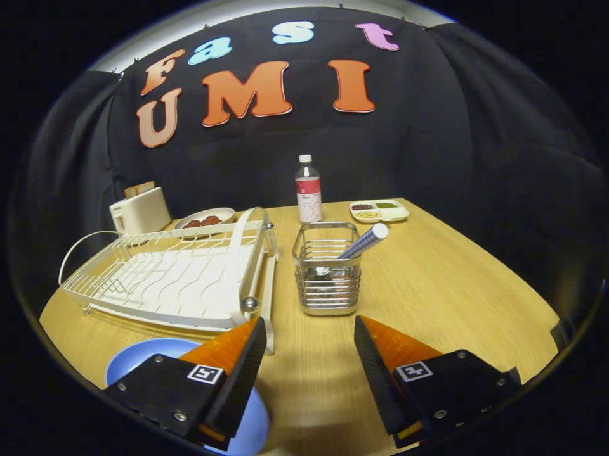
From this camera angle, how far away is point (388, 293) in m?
0.26

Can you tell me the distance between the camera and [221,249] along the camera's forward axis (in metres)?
0.41

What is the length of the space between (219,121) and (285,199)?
443 mm

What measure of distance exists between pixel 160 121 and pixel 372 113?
2.869ft

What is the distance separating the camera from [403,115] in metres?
0.61

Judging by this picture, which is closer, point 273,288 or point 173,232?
point 273,288

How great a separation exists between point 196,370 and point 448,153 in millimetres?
964

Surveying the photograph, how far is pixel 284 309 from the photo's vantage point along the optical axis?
0.26 metres

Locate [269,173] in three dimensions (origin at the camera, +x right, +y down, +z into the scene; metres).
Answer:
(-0.126, -0.230, 0.728)

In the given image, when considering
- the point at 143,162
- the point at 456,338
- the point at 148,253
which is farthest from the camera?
the point at 143,162

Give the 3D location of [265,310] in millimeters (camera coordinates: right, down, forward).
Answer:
(-49, 116, 235)

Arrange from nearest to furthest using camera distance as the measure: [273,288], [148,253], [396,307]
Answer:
[396,307] < [273,288] < [148,253]

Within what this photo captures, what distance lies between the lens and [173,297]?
0.28 metres

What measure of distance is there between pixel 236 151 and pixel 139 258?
1.746 feet

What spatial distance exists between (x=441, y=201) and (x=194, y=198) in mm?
1037

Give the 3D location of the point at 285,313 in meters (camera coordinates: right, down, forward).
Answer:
(-0.026, 0.129, 0.250)

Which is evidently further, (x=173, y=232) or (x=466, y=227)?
(x=466, y=227)

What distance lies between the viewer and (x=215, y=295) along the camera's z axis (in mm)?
286

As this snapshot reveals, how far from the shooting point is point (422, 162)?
0.68 meters

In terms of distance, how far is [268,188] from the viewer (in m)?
0.75

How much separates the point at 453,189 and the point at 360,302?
0.79 metres

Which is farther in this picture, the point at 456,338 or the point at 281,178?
the point at 281,178

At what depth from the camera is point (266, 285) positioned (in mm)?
282
